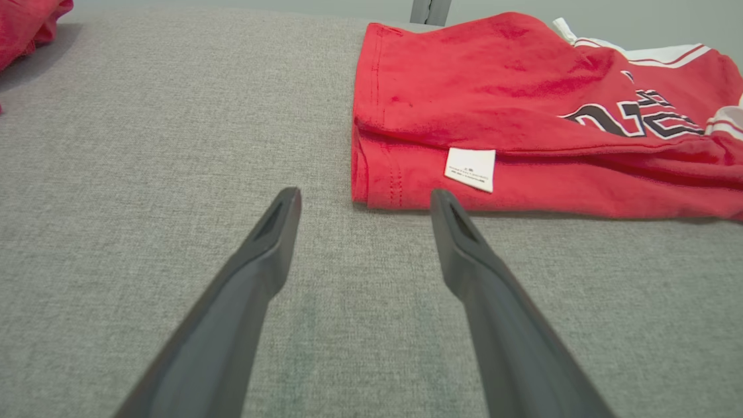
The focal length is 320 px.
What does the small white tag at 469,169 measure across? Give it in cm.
2.7
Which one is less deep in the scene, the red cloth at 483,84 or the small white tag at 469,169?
small white tag
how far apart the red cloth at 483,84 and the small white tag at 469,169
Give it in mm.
112
